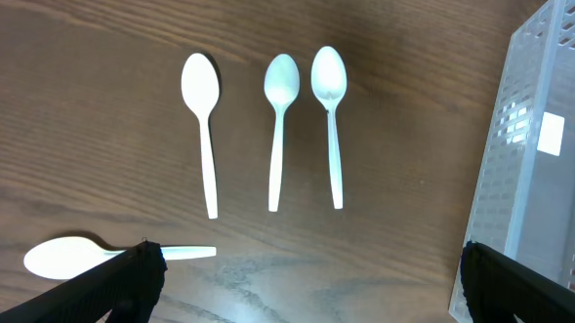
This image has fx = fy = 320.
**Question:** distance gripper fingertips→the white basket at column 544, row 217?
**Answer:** 13.4 in

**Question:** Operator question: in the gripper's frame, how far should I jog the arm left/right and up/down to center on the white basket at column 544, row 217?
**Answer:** Right by 9.7 in; down by 5.4 in

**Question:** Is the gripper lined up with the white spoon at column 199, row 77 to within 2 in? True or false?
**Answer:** False

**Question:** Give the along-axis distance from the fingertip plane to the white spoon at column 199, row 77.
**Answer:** 10.1 in

